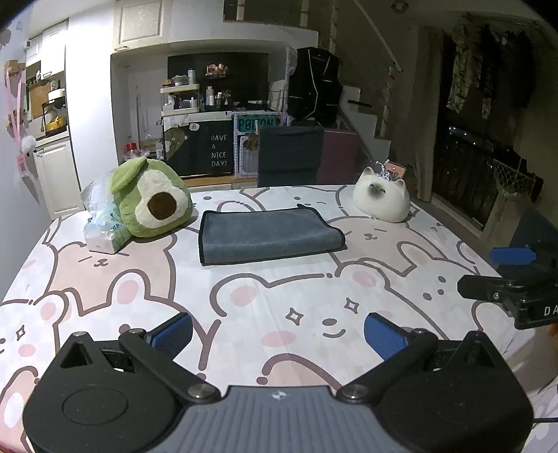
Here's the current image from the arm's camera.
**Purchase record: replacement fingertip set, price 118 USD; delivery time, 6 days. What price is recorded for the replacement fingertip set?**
The recorded price is 118 USD.

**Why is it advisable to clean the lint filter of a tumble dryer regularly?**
Regular cleaning maintains airflow and reduces the risk of fire.

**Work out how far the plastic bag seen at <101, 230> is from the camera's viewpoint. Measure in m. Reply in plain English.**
Roughly 0.460 metres.

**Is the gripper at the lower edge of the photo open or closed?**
It is open.

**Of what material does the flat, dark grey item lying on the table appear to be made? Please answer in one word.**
Fabric

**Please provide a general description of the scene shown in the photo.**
The photo shows an indoor room with a table covered by a white patterned cloth. A flat dark grey cloth, a green avocado-shaped plush item, a translucent plastic item and a white object with cat-like ears rest on it. Shelves with assorted household items and hanging garments are visible in the background.

